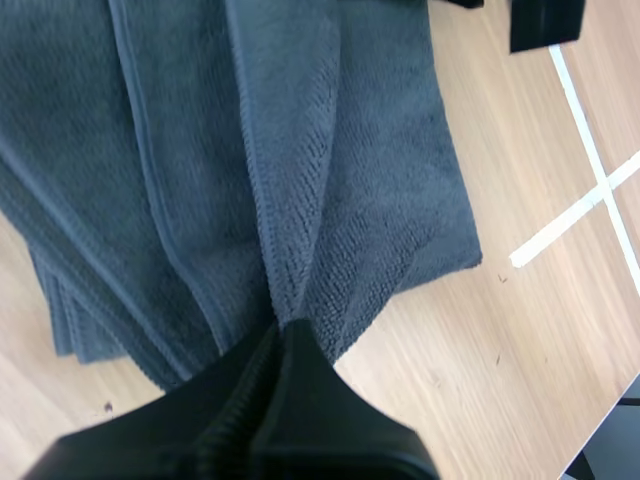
far object pixel (107, 285) vs pixel (588, 296): pixel (588, 296)
shallower of pixel (98, 53) and pixel (484, 63): pixel (98, 53)
depth of pixel (180, 181): 156mm
